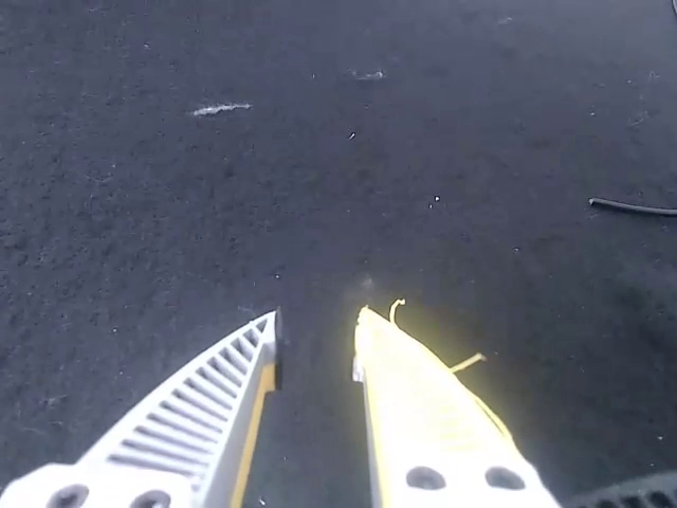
**Question:** Tell me the distance between the camera and the point at (176, 116). Roughly is fine.
**Answer:** 275 millimeters

**Question:** Need depth of the point at (109, 153) from the camera. Roughly is fine.
**Answer:** 257 millimeters

**Question:** I want to know how far the point at (447, 55) is from the camera. Roughly is fine.
**Answer:** 313 millimeters

**Question:** How far is the point at (135, 287) from where the picture was taken? Roughly is fine.
**Answer:** 213 millimeters

**Question:** Compute the depth of the point at (29, 155) in camera coordinates. Roughly is fine.
**Answer:** 254 millimeters

**Question:** For this image, determine the depth of the point at (292, 185). Roughly is fine.
**Answer:** 249 millimeters

**Question:** From the camera, how far is the point at (23, 340)? Roughly is fine.
**Answer:** 198 millimeters

**Question:** need distance the point at (447, 55) to the point at (29, 155)
Roughly is fine.
**Answer:** 254 millimeters

